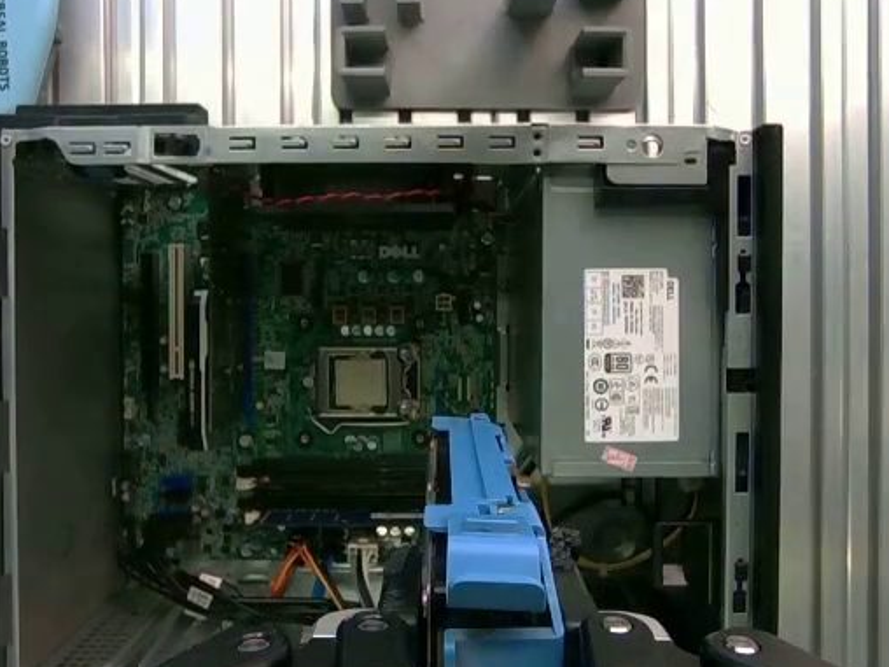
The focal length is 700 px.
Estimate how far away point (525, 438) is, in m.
0.367
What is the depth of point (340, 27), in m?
0.421
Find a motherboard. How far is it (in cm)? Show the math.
Position in the image: (301, 335)
Edges: (125, 367), (496, 369)
Apparent size = √((496 − 125)² + (369 − 367)²) = 371 px
True size ≈ 24.1 cm
Distance = focal length × true size / apparent size = 700 × 24.1 / 371 = 45.5 cm
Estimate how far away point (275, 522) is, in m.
0.426
